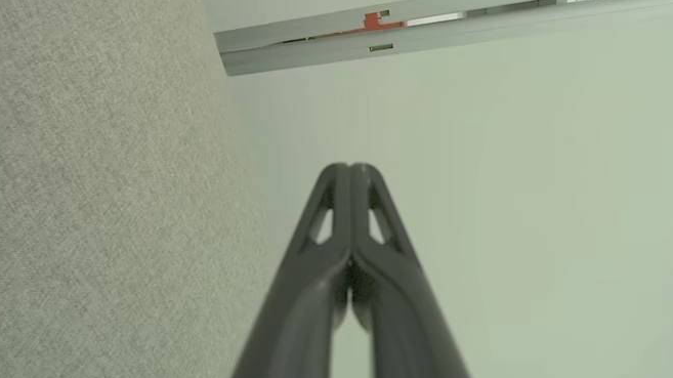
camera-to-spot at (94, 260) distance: 0.224m
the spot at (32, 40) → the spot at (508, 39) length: 0.643m
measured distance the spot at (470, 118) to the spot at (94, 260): 0.654m
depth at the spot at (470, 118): 0.778m
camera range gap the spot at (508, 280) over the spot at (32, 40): 0.779m
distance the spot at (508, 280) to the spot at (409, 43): 0.516m
